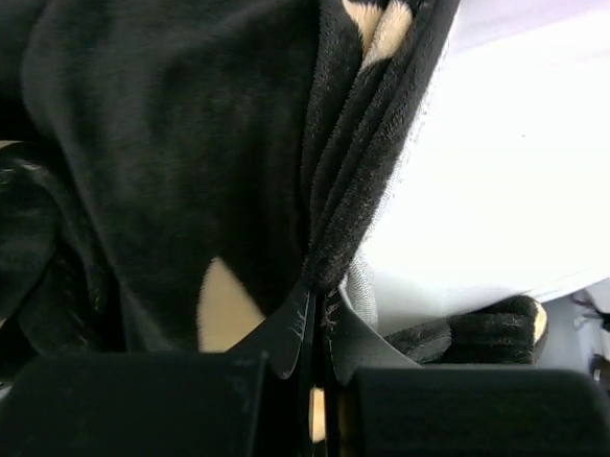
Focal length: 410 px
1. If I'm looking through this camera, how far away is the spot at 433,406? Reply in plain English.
That's 0.032 metres.
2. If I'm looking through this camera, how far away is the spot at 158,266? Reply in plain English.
That's 0.184 metres.
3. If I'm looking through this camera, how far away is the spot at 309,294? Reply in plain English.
That's 0.122 metres.
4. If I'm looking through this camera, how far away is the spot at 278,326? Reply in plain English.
That's 0.097 metres.
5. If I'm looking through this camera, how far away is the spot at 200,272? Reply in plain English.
That's 0.182 metres.
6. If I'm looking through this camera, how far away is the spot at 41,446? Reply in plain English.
That's 0.032 metres.
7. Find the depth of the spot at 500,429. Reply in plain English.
It's roughly 0.031 metres from the lens.
